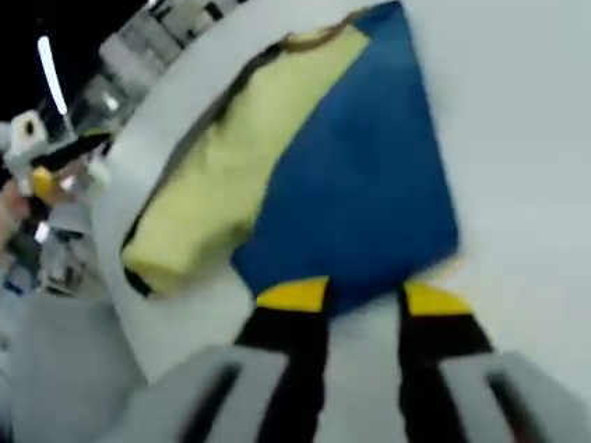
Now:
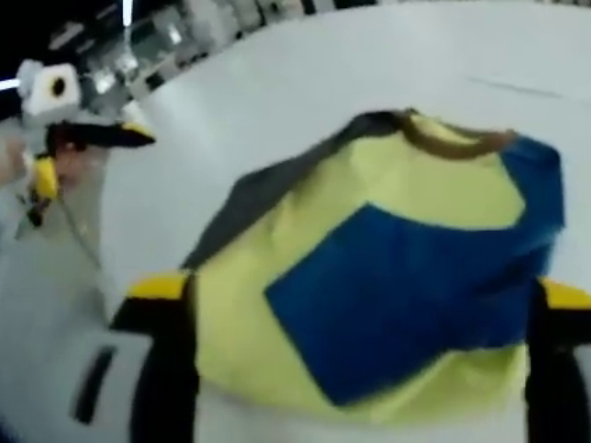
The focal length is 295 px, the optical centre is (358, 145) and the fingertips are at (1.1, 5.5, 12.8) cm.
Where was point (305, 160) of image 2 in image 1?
[219, 103]
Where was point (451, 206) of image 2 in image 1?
[324, 72]
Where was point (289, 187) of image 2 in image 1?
[209, 121]
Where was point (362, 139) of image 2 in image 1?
[257, 70]
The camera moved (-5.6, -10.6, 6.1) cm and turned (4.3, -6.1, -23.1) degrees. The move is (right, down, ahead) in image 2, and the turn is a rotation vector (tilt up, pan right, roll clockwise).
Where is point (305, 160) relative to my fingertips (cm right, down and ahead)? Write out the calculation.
Match in image 1: (219, 103)
Lens distortion: too large to triangulate
Estimated depth ≈ 31.8 cm
Right of the camera = (x - centre x) · depth / focal length = (305 - 358) · 31.8 / 295 = -5.7 cm
Down from the camera = (y - centre y) · depth / focal length = (160 - 145) · 31.8 / 295 = 1.6 cm
From the fingertips = (right, down, depth) - fingertips = (-5.7, 1.6, 31.8) - (1.1, 5.5, 12.8) = (-6.8, -3.9, 19.0) cm
Between the fingers? no
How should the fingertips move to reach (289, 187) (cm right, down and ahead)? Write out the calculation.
Match in image 1: (209, 121)
Lens distortion: too large to triangulate
Estimated depth ≈ 27.5 cm
Right of the camera ≈ -6.6 cm
Down from the camera ≈ 4.1 cm
From the fingertips = (right, down, depth) - fingertips = (-6.6, 4.1, 27.5) - (1.1, 5.5, 12.8) = (-7.7, -1.4, 14.7) cm
Between the fingers? no
